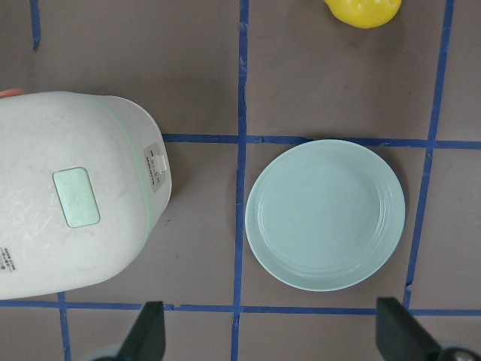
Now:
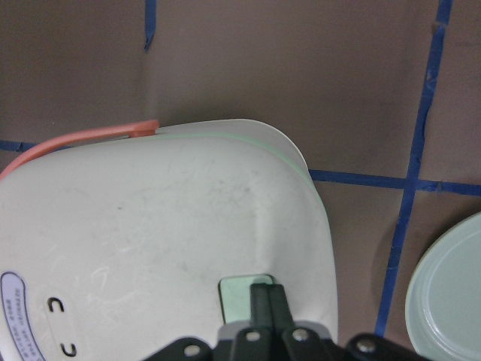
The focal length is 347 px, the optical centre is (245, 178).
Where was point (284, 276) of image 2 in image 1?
[91, 167]
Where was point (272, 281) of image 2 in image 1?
[85, 171]
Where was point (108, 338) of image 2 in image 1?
out of view
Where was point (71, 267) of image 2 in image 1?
out of view
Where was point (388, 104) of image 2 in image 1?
[217, 82]
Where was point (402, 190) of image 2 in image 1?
[237, 144]
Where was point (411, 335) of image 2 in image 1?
[254, 250]
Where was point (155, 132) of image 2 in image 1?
[19, 96]
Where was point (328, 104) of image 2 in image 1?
[175, 84]
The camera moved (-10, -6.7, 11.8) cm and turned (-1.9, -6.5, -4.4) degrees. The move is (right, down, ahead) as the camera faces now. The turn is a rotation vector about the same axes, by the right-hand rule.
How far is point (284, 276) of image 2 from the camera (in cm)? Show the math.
Same point in image 1: (91, 167)
Lens distortion: small
With the camera's turn undone = (91, 167) rotated by (1.9, 6.5, 4.4) degrees = (137, 146)
Shift in x = 137 - 284 = -147 px
Pixels from centre = 137 - 245 = -108 px
Depth = (focal length * move right - pixels from centre * move ahead) / shift = (347 * (-10) - (-108) * 11.8) / (-147) = (-3470 - (-1274.4)) / (-147) = -2195.6 / (-147) = 14.9 cm
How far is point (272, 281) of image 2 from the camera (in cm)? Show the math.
Same point in image 1: (85, 171)
Lens distortion: small
With the camera's turn undone = (85, 171) rotated by (1.9, 6.5, 4.4) degrees = (132, 150)
Shift in x = 132 - 272 = -140 px
Pixels from centre = 132 - 245 = -113 px
Depth = (focal length * move right - pixels from centre * move ahead) / shift = (347 * (-10) - (-113) * 11.8) / (-140) = (-3470 - (-1333.4)) / (-140) = -2136.6 / (-140) = 15.3 cm
